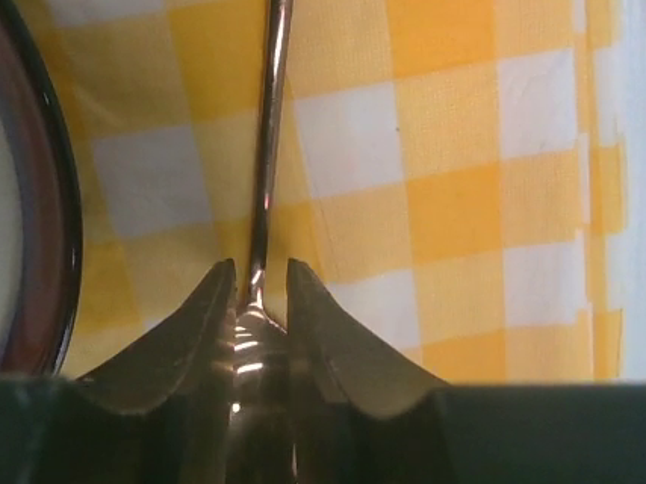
<question>What's the fingertip-to-target distance if the target is the shiny metal spoon?</question>
<answer>approx. 58 millimetres</answer>
